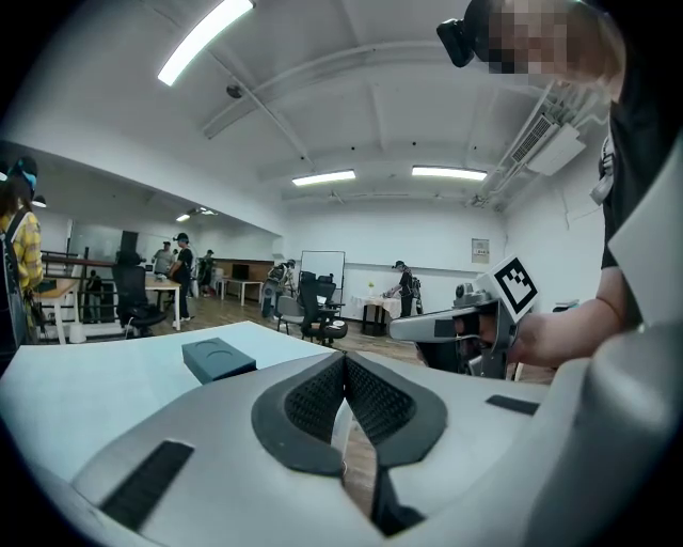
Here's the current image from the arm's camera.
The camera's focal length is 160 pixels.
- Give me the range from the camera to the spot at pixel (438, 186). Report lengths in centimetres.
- Roughly 299.7 centimetres.
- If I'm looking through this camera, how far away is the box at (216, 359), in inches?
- Roughly 14.8 inches.
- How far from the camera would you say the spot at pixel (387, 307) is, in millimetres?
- Roughly 2849 millimetres.
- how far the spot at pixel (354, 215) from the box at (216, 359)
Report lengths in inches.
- Roughly 157.6 inches.
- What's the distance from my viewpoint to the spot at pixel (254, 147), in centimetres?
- Roughly 248.5 centimetres.
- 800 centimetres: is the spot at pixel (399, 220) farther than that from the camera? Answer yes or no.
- No.
